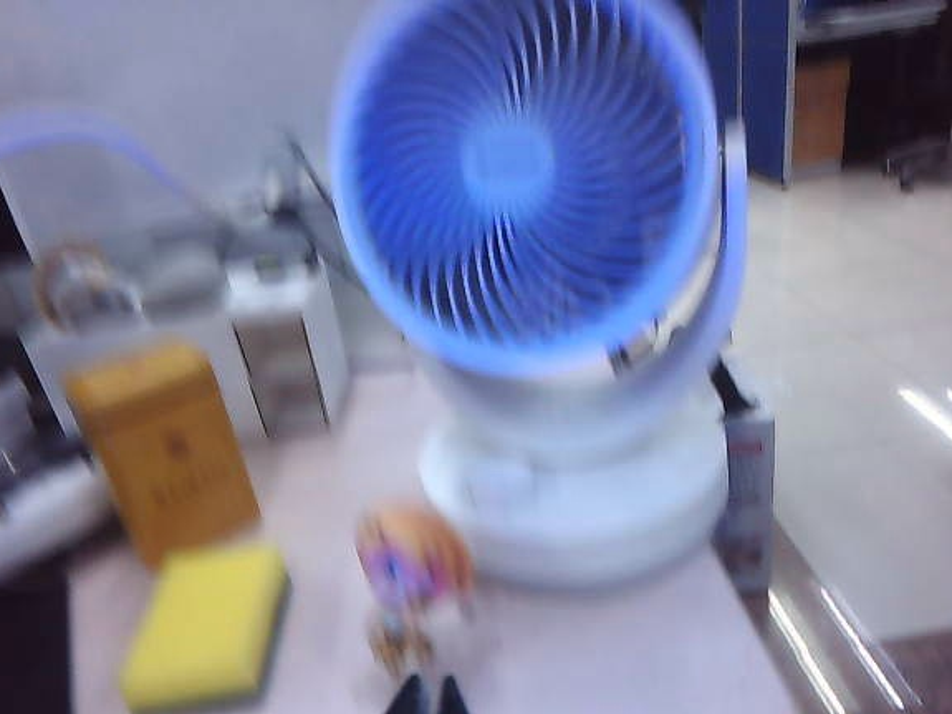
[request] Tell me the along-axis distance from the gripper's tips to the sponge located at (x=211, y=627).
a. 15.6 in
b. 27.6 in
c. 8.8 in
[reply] c
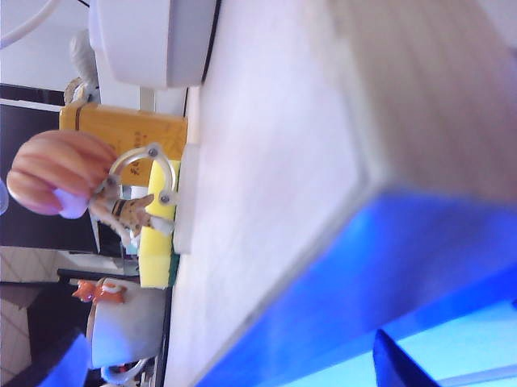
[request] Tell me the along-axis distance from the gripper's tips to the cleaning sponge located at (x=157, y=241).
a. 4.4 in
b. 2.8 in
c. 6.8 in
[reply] c
